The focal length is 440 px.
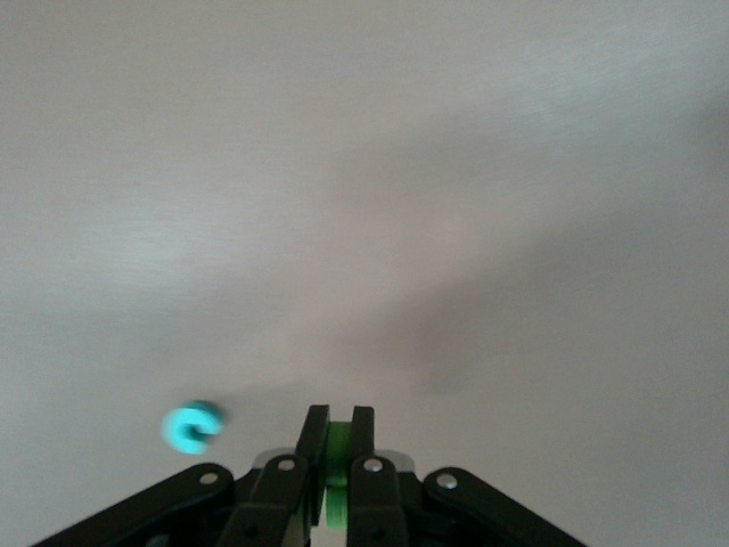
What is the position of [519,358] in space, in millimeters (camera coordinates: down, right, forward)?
(41, 77, 223)

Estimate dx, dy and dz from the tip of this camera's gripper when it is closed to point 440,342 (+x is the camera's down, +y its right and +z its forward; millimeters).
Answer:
(-30, 46, 57)

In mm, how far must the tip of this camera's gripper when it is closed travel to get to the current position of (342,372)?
61

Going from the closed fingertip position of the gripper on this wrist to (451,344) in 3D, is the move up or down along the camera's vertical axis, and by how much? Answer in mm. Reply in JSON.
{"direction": "up", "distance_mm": 29}

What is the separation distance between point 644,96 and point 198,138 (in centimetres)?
20.6

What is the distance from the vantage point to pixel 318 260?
0.21 metres

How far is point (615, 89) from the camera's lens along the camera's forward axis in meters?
0.20

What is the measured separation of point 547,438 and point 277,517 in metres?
0.18

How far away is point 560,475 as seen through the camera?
0.773 ft

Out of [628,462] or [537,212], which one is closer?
[537,212]

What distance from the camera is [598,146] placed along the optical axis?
0.20 m

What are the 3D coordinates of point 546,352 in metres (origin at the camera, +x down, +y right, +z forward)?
(0.038, 0.090, 0.223)

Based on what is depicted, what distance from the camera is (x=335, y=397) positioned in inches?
8.89

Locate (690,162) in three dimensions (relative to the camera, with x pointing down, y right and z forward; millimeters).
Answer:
(-55, 153, 207)

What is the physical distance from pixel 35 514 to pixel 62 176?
182 millimetres

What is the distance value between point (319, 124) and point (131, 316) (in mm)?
131

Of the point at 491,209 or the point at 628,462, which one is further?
the point at 628,462

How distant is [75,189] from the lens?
0.678ft

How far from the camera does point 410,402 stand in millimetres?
227

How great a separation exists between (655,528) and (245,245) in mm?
268

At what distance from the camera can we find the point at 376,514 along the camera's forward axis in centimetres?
9.0

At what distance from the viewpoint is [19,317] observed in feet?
0.71

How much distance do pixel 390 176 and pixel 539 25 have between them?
0.09 metres

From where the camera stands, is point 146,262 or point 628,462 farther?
point 628,462

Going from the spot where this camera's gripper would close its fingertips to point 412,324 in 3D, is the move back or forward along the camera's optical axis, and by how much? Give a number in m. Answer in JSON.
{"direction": "forward", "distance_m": 0.055}
